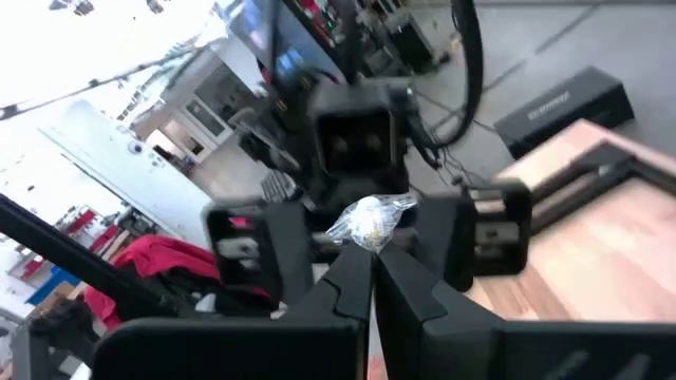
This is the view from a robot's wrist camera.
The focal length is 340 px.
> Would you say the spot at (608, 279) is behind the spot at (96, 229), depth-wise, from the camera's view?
No
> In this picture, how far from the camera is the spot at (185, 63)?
Approx. 4.56m
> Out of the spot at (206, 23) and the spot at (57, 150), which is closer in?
The spot at (57, 150)
